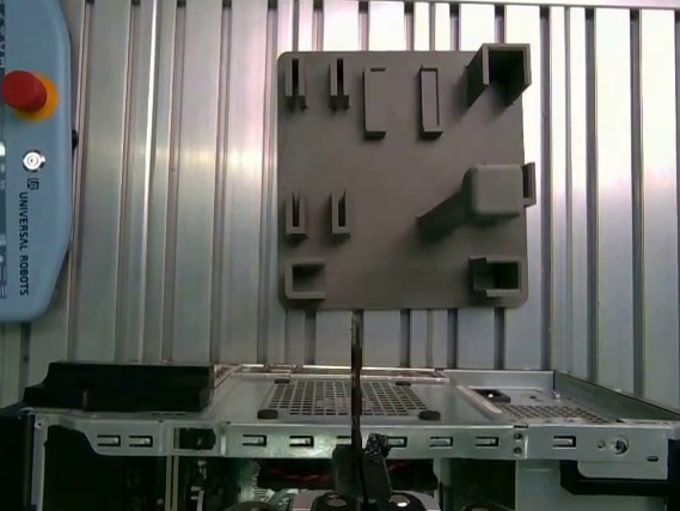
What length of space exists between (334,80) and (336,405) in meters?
0.255

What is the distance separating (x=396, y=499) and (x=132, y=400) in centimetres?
17.1

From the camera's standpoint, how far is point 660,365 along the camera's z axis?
0.398m

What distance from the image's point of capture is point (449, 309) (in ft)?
1.308

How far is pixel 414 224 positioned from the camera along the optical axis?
395mm

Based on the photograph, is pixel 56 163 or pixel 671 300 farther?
pixel 671 300

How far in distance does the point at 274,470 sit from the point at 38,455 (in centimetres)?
11.3

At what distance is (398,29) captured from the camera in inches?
16.32

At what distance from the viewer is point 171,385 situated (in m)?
0.243

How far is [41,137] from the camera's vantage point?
0.360m

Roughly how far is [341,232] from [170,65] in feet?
0.685

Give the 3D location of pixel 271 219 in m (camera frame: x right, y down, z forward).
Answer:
(-0.057, -0.030, 0.397)

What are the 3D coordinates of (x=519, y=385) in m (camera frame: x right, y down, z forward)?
(0.146, 0.106, 0.383)

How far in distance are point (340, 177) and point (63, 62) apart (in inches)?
9.30

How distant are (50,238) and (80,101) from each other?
12.6 centimetres

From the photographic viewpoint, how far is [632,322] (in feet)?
1.314

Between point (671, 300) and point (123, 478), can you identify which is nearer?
point (123, 478)

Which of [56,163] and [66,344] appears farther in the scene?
[66,344]

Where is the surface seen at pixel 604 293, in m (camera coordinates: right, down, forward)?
(0.223, 0.032, 0.402)

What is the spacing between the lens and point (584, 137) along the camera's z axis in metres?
0.413

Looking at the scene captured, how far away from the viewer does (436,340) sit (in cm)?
39.3
